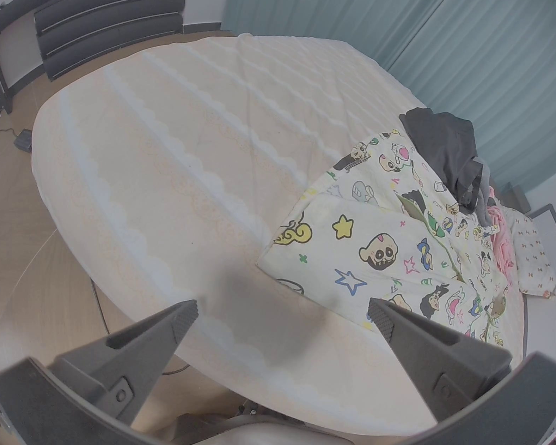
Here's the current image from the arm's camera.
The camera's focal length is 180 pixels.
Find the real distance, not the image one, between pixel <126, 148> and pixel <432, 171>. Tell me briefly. Close to 0.489 meters.
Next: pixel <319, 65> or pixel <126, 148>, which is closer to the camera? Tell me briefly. Pretty sure it's pixel <126, 148>.
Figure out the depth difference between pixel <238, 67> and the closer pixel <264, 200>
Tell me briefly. 0.087 meters more distance.
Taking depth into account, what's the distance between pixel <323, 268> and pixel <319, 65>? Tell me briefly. Roughly 0.523 meters.
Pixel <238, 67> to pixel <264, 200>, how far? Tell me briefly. I'd say 0.268 meters.
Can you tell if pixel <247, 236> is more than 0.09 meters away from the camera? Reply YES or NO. YES
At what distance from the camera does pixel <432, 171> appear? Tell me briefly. Roughly 0.297 meters.
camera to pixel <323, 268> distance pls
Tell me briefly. Roughly 0.143 meters from the viewpoint.
